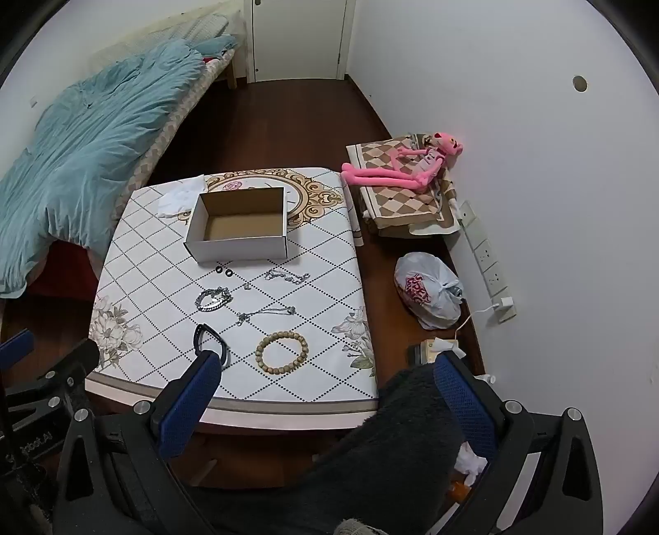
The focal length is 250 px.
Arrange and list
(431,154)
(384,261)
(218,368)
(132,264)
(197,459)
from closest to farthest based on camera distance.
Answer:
(218,368)
(132,264)
(197,459)
(431,154)
(384,261)

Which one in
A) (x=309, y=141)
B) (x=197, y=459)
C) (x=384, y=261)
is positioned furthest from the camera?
(x=309, y=141)

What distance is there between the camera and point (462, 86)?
0.62m

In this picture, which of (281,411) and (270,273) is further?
(270,273)

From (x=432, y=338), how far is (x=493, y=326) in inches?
9.34

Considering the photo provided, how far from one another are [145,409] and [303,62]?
8.668 feet

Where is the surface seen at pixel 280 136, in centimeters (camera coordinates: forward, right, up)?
(136.1, -28.7, 88.1)

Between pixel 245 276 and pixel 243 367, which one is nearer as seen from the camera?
pixel 243 367

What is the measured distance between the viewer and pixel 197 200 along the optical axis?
0.43 metres

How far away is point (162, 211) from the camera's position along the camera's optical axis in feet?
1.60

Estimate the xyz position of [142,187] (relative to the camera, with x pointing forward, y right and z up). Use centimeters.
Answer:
(60.5, -58.1, 29.4)

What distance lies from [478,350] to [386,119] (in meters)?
1.40

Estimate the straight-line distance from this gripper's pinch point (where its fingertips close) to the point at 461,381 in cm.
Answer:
6.9

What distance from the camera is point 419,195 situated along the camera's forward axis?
91.8cm

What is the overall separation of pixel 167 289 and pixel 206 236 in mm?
133

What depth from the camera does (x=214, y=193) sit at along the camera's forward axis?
0.44 meters

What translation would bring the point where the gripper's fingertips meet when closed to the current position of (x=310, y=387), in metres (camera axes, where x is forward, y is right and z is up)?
(0.239, -0.027, -0.129)

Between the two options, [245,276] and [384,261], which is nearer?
[245,276]

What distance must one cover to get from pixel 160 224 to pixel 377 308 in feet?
2.45

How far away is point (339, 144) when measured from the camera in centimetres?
135.9

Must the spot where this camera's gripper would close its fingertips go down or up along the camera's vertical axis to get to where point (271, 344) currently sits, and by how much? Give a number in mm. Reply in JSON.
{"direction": "down", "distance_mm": 67}

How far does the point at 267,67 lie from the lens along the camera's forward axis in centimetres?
168.7

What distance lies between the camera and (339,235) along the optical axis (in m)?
0.50

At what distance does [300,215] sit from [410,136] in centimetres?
81.0

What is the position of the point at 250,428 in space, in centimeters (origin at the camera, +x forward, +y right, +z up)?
(32.9, -11.7, -22.7)

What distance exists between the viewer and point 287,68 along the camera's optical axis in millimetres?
1741

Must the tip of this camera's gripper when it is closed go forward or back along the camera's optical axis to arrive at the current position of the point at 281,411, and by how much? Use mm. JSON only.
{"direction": "forward", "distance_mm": 217}
